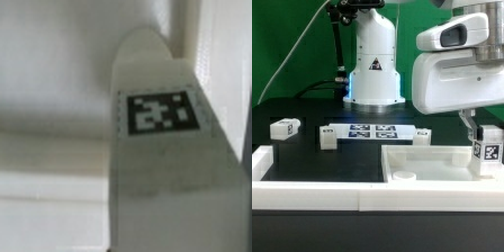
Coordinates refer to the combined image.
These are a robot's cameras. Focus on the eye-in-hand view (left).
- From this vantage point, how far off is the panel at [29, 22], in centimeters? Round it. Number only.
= 15
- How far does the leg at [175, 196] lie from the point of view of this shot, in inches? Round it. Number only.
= 2
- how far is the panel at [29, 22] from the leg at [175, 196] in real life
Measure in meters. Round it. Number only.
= 0.11
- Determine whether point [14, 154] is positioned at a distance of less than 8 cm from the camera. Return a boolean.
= False
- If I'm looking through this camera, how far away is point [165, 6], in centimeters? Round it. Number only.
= 15
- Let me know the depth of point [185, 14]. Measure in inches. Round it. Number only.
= 6
